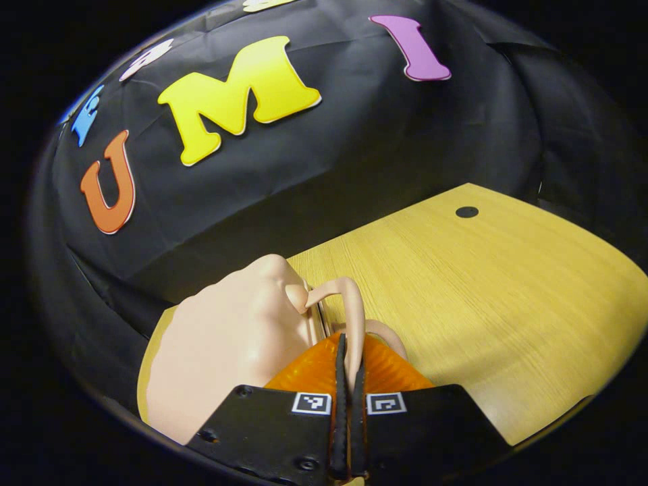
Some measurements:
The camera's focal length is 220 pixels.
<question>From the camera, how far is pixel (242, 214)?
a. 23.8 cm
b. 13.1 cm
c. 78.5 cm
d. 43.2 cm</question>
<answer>d.</answer>
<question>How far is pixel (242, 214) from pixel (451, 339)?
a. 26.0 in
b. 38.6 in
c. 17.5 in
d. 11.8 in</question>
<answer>c.</answer>
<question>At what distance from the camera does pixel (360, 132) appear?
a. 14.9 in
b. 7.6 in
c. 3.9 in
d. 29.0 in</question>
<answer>a.</answer>
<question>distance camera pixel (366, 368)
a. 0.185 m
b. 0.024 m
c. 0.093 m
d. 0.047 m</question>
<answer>c.</answer>
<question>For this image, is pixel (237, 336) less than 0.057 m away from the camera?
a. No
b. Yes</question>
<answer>a.</answer>
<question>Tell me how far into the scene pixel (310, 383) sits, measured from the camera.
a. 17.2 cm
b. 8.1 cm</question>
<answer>b.</answer>
